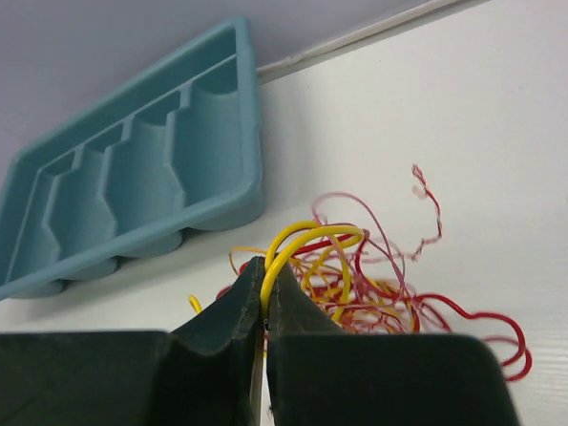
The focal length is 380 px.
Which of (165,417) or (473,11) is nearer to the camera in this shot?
(165,417)

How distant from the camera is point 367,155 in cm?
41.6

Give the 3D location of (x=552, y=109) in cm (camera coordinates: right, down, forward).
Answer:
(24.3, -9.4, 33.9)

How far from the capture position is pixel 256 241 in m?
0.442

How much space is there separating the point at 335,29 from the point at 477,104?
23.2cm

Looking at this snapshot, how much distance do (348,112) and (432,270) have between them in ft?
0.717

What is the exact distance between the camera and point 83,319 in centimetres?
53.4

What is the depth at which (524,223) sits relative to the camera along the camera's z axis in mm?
311

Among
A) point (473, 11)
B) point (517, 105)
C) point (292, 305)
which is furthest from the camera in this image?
point (473, 11)

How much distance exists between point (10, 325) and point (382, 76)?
69.2cm

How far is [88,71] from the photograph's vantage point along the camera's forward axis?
2.007ft

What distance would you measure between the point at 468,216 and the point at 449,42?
8.54 inches

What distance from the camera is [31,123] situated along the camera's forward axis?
0.748m

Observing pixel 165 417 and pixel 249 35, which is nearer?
pixel 165 417

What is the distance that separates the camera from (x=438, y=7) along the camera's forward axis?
0.455 m

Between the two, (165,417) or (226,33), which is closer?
(165,417)

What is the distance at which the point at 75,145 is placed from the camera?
65.7 cm

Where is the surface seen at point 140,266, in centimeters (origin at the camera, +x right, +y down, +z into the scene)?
(-19.8, 7.5, 52.0)

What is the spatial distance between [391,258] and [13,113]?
0.758 metres

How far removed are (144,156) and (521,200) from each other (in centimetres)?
49.6

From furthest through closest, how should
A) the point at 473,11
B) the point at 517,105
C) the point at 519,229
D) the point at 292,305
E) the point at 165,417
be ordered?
the point at 473,11
the point at 517,105
the point at 519,229
the point at 292,305
the point at 165,417

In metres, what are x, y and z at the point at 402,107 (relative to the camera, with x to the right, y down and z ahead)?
(0.132, -0.118, 0.420)

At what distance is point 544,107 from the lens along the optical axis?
1.125 ft
